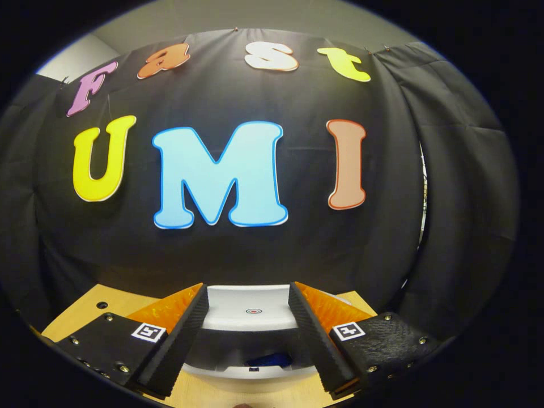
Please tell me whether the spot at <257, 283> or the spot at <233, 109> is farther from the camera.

Looks like the spot at <257, 283>.

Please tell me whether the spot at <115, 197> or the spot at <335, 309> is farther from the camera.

Looks like the spot at <115, 197>.

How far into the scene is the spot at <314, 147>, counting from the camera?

The spot at <314, 147> sits about 462 mm away.

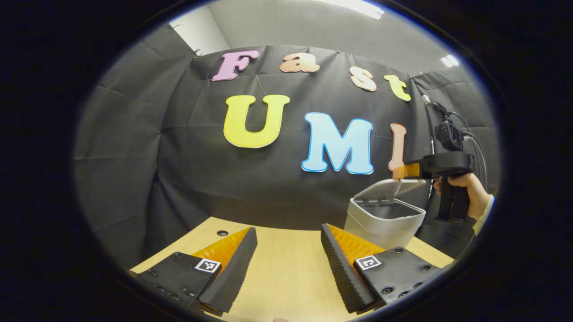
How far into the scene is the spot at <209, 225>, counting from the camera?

The spot at <209, 225> sits about 660 mm away.

